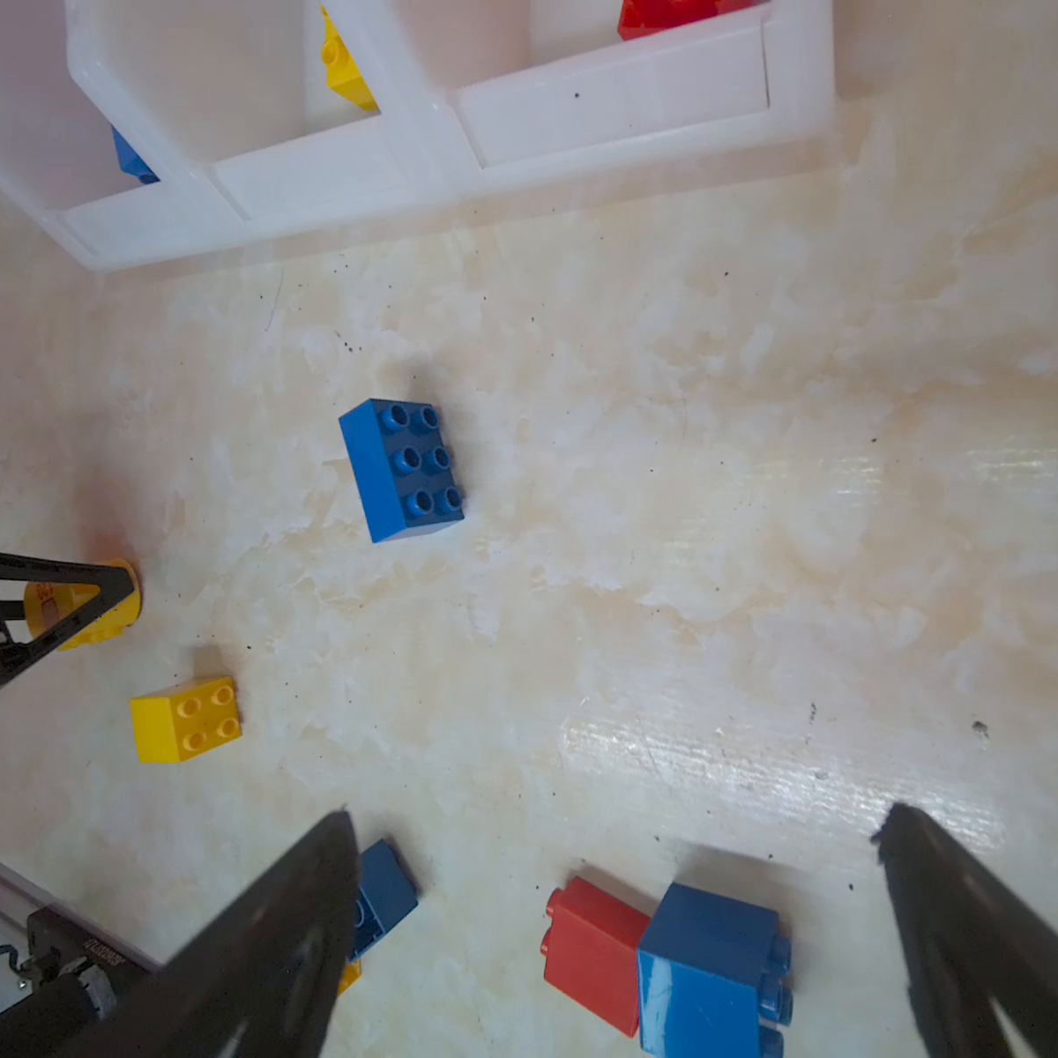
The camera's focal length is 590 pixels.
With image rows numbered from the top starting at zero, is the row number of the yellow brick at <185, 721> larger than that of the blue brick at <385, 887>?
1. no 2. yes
1

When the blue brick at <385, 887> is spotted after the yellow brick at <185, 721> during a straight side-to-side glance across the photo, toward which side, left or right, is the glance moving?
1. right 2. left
1

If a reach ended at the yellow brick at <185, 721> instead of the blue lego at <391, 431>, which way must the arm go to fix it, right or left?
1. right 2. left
1

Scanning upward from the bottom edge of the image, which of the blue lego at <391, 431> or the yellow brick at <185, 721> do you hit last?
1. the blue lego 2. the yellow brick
1

